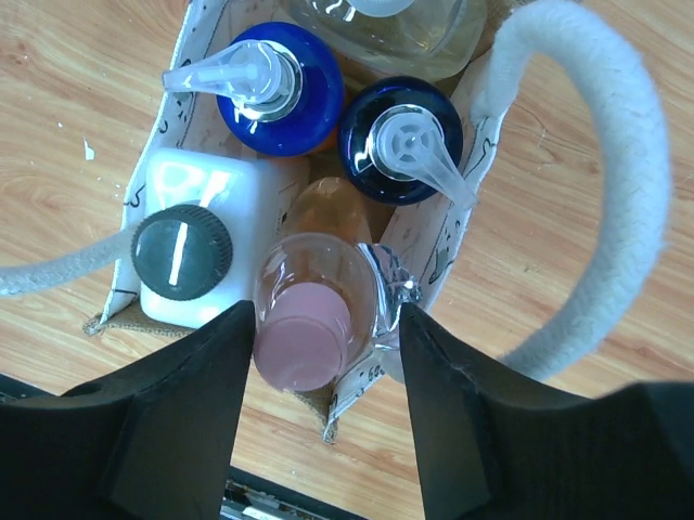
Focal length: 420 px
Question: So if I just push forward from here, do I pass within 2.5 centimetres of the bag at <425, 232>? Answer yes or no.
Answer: no

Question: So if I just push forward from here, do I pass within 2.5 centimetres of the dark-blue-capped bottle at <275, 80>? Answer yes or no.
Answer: no

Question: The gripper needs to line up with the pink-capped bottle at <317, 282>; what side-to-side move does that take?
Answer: left: 0.3 centimetres

